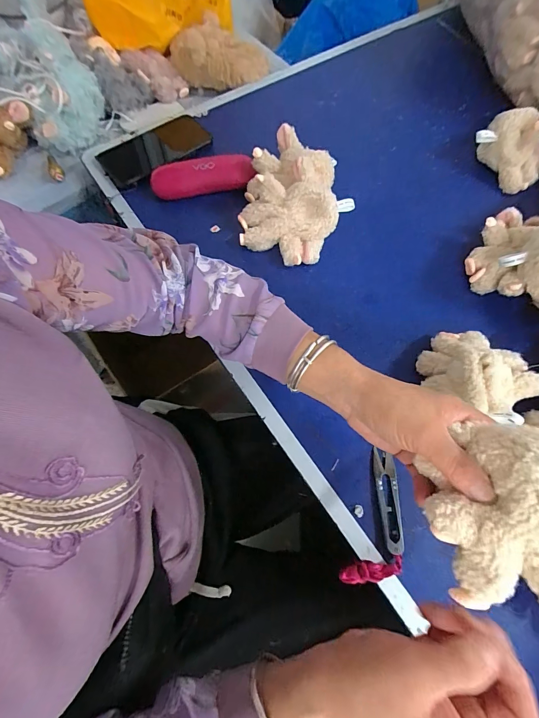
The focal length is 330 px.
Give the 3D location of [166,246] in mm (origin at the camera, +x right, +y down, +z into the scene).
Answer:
(-102, -112, 330)

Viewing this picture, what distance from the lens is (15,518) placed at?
0.197 meters

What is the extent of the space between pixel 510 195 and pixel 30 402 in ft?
2.184

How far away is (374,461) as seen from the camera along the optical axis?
1.191 ft

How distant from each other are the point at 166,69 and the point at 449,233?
54.3 centimetres

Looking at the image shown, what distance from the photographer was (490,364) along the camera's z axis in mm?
338

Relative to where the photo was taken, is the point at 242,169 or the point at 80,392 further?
the point at 242,169

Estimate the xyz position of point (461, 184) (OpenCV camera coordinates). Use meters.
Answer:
(0.302, -0.275, 0.525)

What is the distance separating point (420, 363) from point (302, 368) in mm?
175

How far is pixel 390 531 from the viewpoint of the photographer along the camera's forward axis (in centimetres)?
33.7

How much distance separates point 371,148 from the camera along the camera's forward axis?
1.727 ft

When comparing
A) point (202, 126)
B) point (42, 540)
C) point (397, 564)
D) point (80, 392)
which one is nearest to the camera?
point (42, 540)

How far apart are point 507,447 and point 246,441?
0.392m

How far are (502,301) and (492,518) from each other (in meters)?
0.330

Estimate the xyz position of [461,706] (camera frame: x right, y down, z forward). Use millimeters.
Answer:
(114, 207, 198)

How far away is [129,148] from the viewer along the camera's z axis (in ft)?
1.618

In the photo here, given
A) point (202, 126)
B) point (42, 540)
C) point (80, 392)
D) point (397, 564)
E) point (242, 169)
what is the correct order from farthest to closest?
point (202, 126) > point (242, 169) > point (397, 564) > point (80, 392) > point (42, 540)

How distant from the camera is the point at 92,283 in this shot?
261 mm

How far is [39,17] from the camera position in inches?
19.64

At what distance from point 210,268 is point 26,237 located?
15.7 cm

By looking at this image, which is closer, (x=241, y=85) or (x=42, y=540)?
(x=42, y=540)

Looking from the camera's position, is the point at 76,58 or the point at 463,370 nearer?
the point at 463,370

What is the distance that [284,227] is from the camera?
43.8 cm
